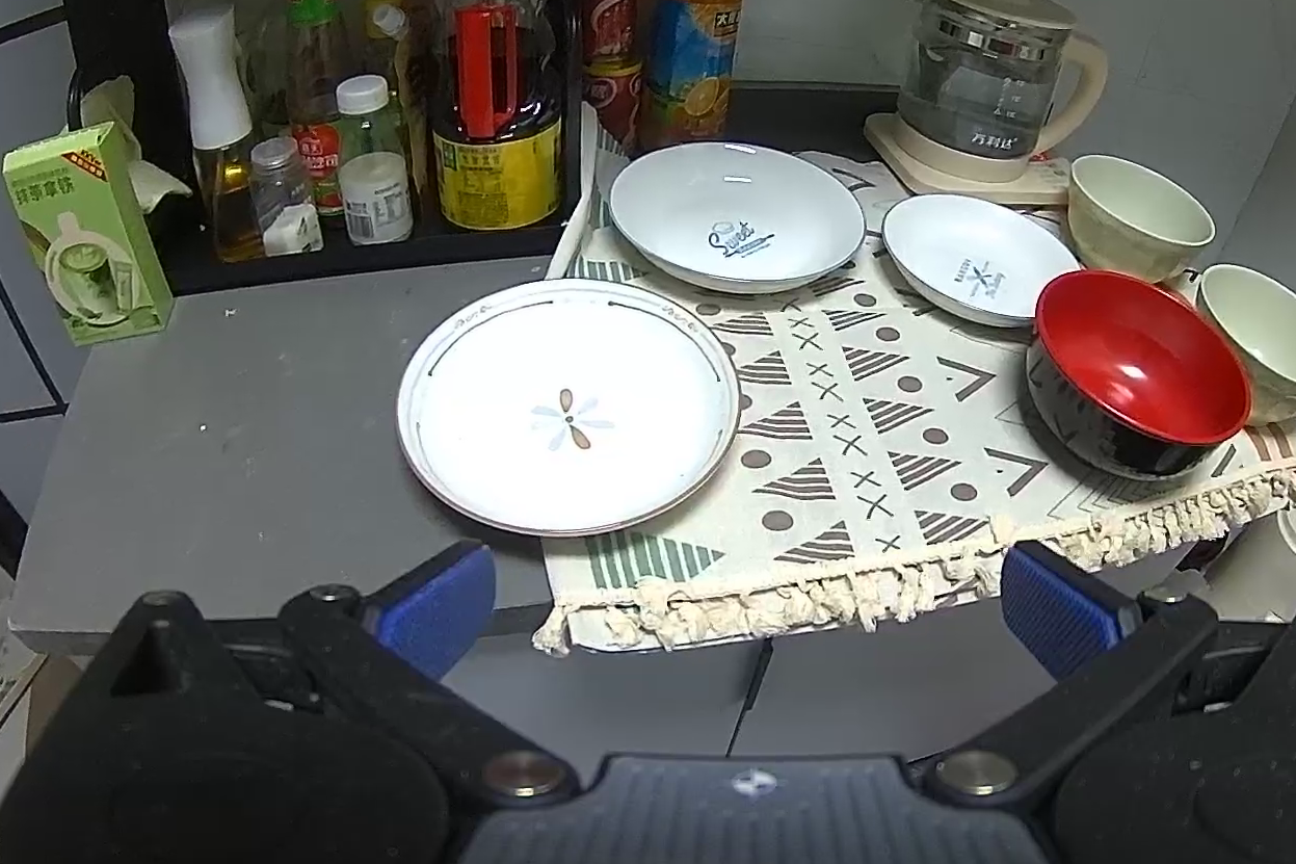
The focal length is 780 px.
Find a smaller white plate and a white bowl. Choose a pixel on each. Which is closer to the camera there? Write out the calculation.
Smaller white plate: pixel (726, 214), depth ≈ 62.5 cm
White bowl: pixel (1280, 346), depth ≈ 56.1 cm
Compare the depths: 56.1 < 62.5
Answer: white bowl
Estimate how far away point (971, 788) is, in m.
0.057
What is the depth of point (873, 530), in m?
0.422
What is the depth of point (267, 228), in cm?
49.1
